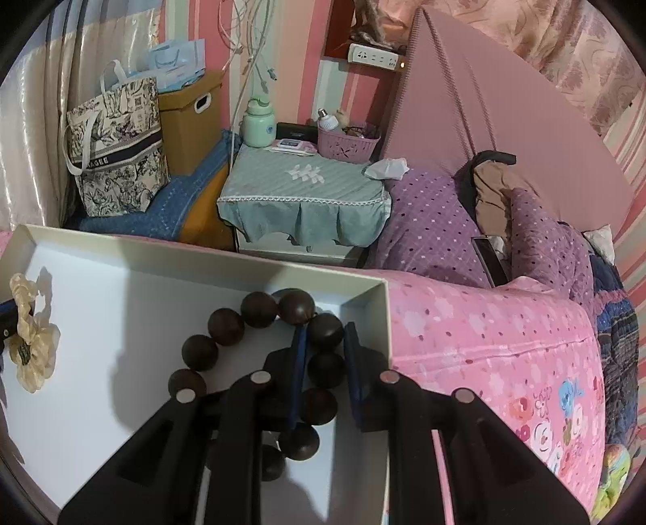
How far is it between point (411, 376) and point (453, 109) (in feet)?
2.425

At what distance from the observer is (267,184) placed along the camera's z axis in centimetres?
62.4

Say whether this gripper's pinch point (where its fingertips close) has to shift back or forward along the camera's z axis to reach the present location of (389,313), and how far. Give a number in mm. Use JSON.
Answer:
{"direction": "back", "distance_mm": 23}

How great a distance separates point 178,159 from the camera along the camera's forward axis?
0.553m

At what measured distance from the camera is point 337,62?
1.854 feet

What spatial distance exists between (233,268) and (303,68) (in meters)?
0.760

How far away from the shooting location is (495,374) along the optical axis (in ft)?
0.405

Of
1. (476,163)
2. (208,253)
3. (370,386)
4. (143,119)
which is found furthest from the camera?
(476,163)

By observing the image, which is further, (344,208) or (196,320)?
(344,208)

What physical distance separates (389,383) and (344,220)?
596mm

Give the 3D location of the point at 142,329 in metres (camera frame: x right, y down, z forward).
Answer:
(-0.104, 0.037, 0.111)

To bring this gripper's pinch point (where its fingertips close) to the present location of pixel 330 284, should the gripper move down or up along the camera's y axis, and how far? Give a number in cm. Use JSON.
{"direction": "up", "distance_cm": 2.7}

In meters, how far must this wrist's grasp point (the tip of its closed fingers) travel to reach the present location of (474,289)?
0.134

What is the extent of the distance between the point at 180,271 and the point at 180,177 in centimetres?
61.5

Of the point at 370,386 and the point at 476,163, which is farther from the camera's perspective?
the point at 476,163

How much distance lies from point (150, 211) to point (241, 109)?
0.474 metres

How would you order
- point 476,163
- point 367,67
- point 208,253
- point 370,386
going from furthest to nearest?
point 476,163 > point 367,67 > point 208,253 > point 370,386

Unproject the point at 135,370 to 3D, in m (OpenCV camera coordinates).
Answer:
(-0.104, 0.058, 0.099)

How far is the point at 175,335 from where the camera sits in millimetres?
115

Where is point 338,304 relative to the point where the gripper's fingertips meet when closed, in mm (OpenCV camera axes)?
(7, -16, 2)

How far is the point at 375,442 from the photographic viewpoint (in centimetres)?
8.7

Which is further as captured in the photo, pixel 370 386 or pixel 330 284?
pixel 330 284

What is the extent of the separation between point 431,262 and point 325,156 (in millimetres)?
465

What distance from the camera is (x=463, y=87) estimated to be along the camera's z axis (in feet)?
1.607

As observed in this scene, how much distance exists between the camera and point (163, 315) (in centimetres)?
11.9

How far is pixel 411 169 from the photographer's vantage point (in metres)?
0.669

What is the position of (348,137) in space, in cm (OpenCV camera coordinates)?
(7.2, -37.6, 66.2)
